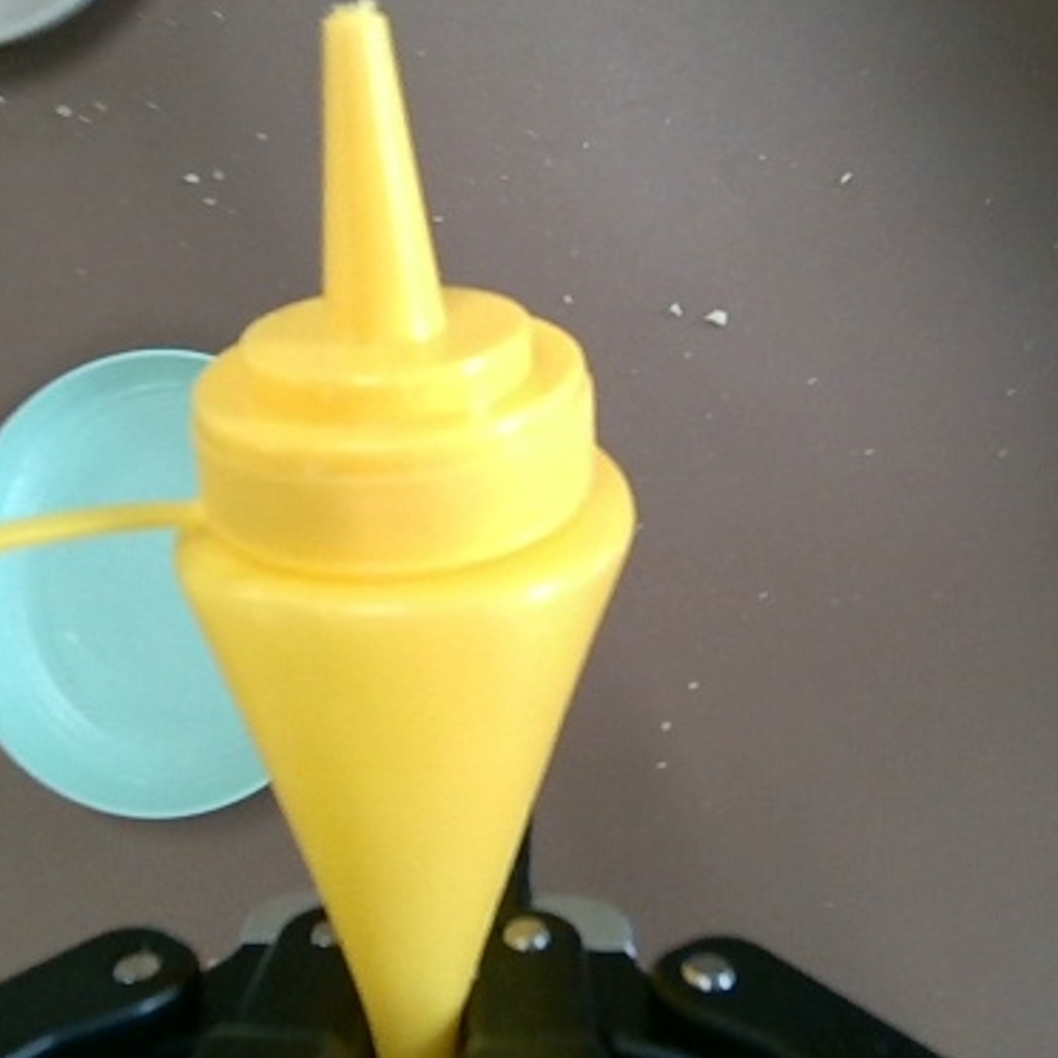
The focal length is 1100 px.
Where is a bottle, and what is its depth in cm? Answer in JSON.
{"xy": [399, 561], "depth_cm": 9.8}
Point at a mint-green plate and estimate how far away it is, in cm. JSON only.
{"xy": [78, 647], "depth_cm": 49.4}
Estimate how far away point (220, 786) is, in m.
0.462
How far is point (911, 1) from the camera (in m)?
0.456
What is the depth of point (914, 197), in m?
0.450
